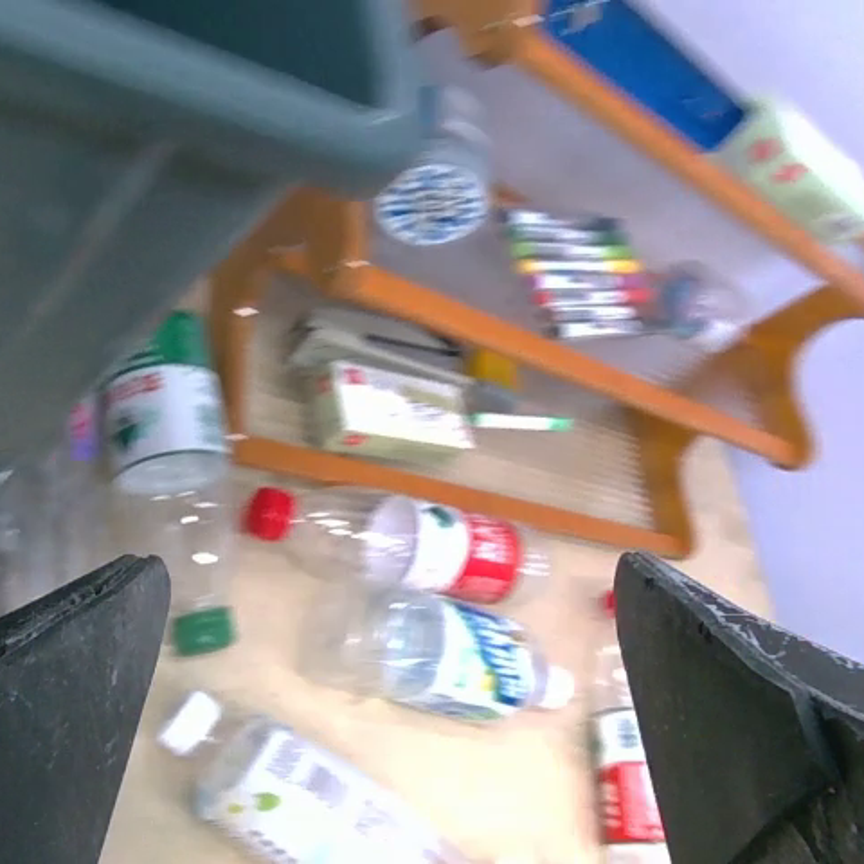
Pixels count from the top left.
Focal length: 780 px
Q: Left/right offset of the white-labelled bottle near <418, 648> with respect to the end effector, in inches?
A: 0.1 inches right.
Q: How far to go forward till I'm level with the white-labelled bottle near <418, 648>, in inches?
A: About 5.1 inches.
